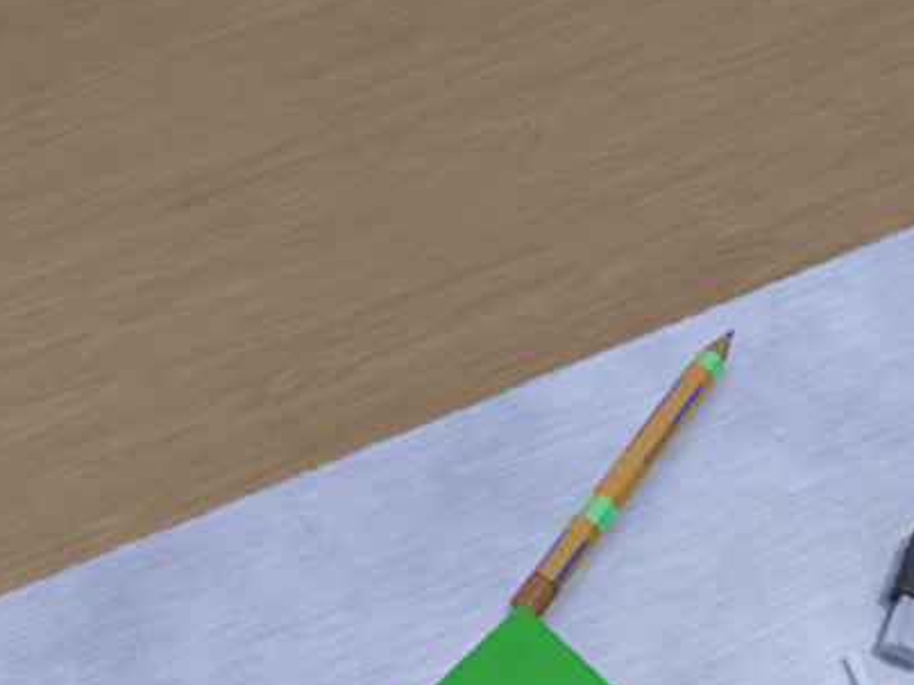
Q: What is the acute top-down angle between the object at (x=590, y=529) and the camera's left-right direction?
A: 53 deg.
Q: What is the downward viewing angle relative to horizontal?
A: 59 deg.
